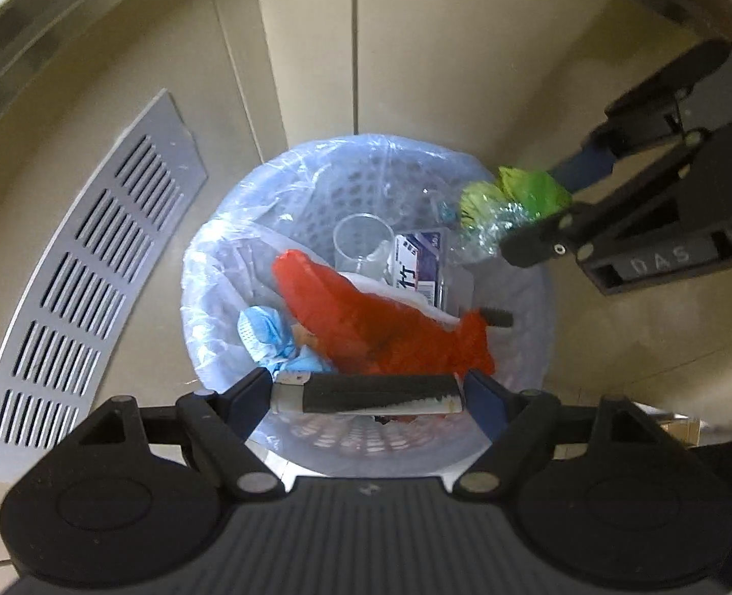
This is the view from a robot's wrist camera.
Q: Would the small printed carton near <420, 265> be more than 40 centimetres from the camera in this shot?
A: no
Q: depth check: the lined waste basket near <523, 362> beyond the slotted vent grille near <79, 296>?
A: yes
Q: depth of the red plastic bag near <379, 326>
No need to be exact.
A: Around 24 centimetres.
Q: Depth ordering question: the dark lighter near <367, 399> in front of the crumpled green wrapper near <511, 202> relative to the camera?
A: yes
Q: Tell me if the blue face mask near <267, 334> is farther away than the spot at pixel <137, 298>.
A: yes
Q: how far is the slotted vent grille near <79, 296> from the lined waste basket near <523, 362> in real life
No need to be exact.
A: Just about 27 centimetres.
